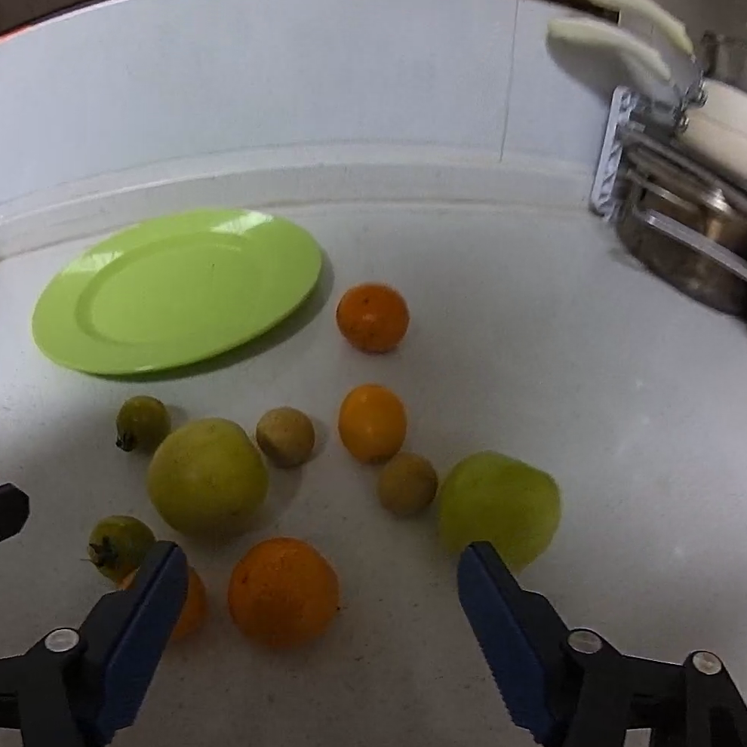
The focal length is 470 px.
Prompt: Would the big orange seen at column 281, row 592 make it through a 90 mm-wide passage? Return JSON.
Response: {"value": true}

